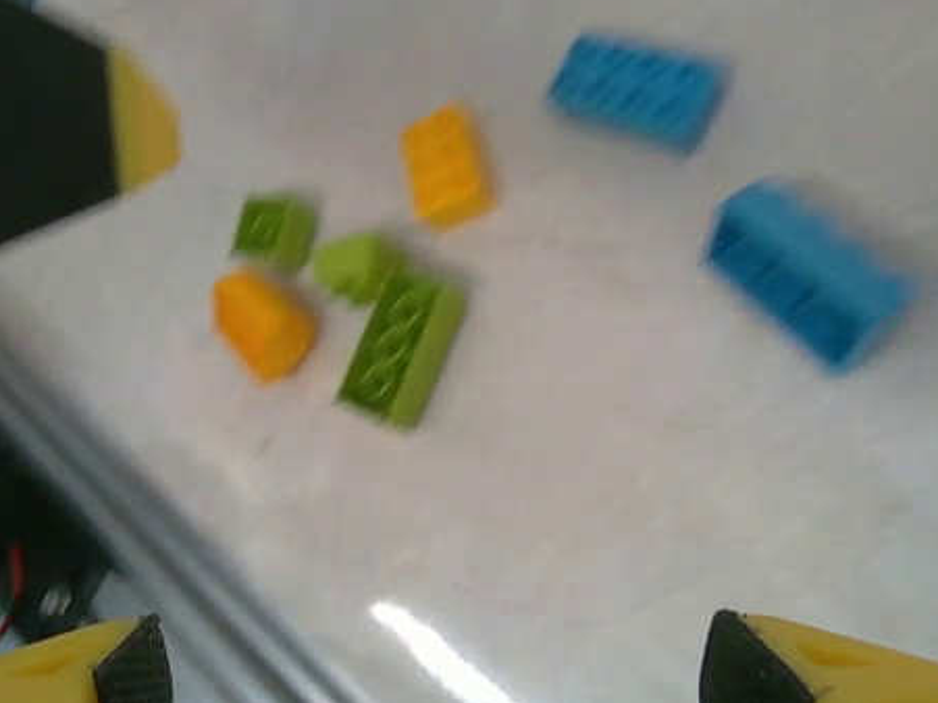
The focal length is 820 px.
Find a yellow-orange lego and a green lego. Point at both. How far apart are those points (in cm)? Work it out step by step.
Yellow-orange lego: at (441, 150), depth: about 35.9 cm
Green lego: at (354, 265), depth: about 35.3 cm
Difference across the image: about 6.3 cm
Depth difference = 35.9 - 35.3 = 0.6 cm
Total distance = sqrt(difference across the image^2 + depth difference^2) = sqrt(6.3^2 + 0.6^2) = 6.3 cm
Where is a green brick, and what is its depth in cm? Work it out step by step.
Pixel: (410, 333)
Edge pixels: (375, 415), (432, 279)
Size in the image = sqrt((432 - 375)^2 + (415 - 279)^2) = 147 px
Physical size: about 6.3 cm
Distance = focal length * physical size / size in the image = 820 * 6.3 / 147 = 35.1 cm
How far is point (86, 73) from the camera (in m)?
0.181
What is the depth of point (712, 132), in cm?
31.9
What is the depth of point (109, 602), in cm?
42.4
